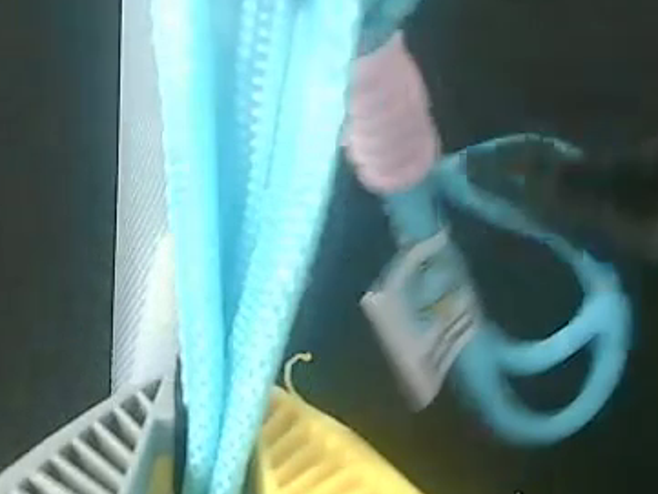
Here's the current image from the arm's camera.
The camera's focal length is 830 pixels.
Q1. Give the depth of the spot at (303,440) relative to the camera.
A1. about 114 mm

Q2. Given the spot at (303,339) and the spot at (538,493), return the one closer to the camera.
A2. the spot at (538,493)

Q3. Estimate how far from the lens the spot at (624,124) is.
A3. about 305 mm

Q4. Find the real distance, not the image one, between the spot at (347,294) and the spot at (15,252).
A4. about 152 mm

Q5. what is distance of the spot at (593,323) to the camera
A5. about 272 mm

